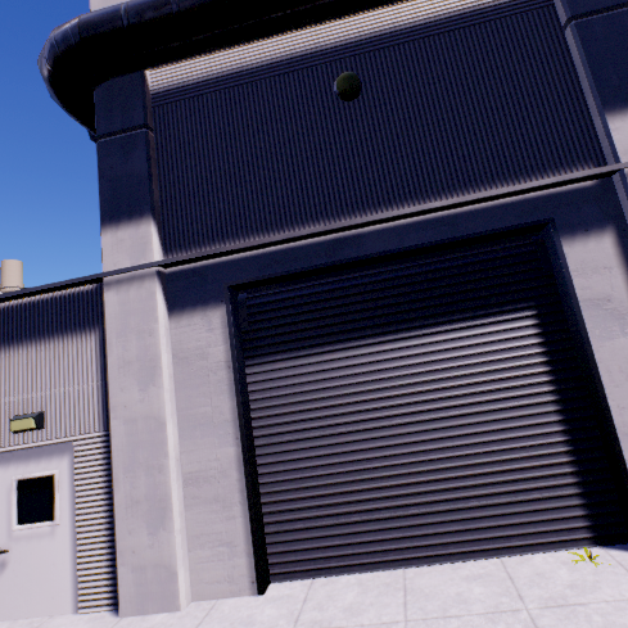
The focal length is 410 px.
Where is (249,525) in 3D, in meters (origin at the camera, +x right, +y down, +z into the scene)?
(-0.89, 2.99, 6.12)

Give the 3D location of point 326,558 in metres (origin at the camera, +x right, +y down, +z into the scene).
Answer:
(0.20, 3.47, 6.14)

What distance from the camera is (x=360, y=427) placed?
6248mm

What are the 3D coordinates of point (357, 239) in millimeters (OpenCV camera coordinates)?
(689, -1170, 6294)

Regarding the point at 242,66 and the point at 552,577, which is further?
the point at 242,66

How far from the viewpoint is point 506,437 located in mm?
5832

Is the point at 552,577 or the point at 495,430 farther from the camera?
the point at 495,430

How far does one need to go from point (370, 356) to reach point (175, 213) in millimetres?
4024

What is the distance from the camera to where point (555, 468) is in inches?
223

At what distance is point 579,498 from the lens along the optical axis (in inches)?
219

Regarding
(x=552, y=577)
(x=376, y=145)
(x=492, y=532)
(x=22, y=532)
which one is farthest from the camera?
(x=22, y=532)

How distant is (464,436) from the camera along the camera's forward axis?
5.94 meters

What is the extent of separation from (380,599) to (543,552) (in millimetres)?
2290

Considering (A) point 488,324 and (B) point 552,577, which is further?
(A) point 488,324

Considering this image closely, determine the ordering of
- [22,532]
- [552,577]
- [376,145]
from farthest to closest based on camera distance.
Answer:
[22,532] > [376,145] > [552,577]

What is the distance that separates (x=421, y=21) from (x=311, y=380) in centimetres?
623

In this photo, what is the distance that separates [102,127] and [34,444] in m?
5.41

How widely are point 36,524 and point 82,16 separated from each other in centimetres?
803

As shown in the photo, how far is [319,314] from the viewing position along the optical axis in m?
6.57

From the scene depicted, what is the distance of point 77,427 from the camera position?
6.83 meters

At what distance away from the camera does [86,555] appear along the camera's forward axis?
258 inches

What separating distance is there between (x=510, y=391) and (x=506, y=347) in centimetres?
62

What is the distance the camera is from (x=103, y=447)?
22.0ft
